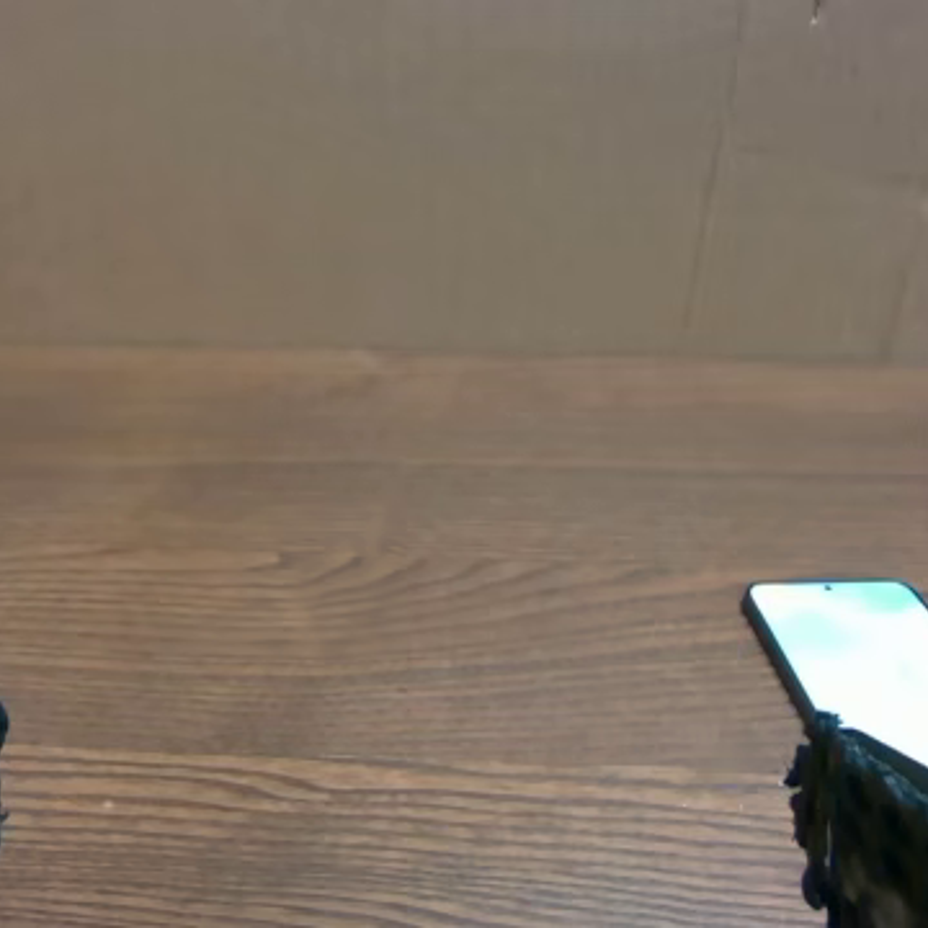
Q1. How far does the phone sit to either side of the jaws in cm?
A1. right: 18.3 centimeters

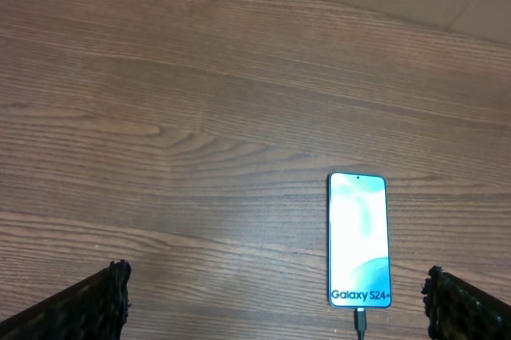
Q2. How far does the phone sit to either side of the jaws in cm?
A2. right: 9.3 centimeters

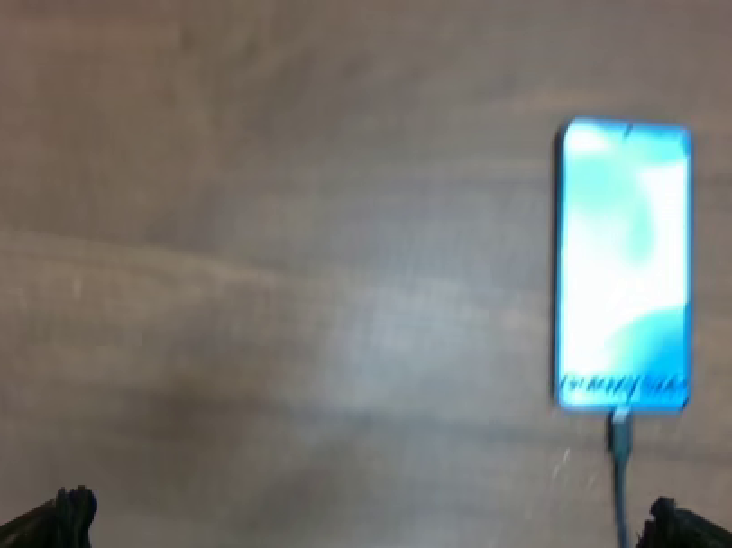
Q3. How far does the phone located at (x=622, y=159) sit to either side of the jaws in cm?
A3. right: 13.7 centimeters

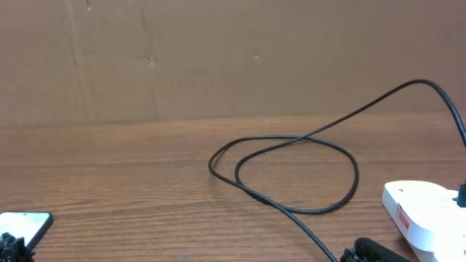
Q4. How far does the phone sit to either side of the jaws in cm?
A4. left: 20.1 centimeters

